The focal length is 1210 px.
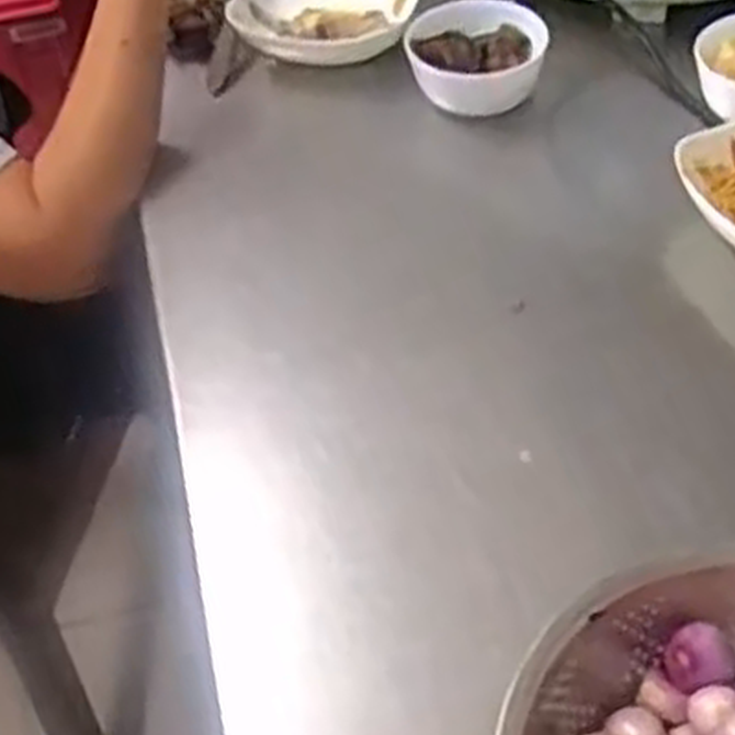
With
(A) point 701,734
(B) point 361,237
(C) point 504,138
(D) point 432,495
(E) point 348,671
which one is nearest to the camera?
(A) point 701,734

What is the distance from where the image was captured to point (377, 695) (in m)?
0.60

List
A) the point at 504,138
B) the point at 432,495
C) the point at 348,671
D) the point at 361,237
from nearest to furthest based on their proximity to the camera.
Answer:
the point at 348,671, the point at 432,495, the point at 361,237, the point at 504,138

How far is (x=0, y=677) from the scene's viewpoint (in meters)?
1.26

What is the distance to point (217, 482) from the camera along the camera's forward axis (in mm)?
665

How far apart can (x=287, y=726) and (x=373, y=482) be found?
146mm

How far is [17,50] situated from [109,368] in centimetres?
95.8

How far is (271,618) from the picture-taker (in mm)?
615

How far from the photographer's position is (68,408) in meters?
1.17

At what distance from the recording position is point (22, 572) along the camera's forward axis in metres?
1.26

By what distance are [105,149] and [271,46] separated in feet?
0.59

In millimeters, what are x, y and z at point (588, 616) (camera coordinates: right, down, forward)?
(99, 110, 537)

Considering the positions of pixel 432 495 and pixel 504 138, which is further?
pixel 504 138

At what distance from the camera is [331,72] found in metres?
1.00

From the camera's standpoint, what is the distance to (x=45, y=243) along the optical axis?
90.8 cm

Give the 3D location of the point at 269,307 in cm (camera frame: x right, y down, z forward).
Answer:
(-6.5, -4.0, 80.1)

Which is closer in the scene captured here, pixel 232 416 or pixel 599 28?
pixel 232 416

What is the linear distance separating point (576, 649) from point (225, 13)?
65.5 cm

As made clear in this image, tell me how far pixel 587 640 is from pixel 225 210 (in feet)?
1.54

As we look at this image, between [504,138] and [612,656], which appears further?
[504,138]

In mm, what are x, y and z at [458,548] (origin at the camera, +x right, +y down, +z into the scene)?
(49, 97, 653)

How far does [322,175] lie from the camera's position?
92.4 cm
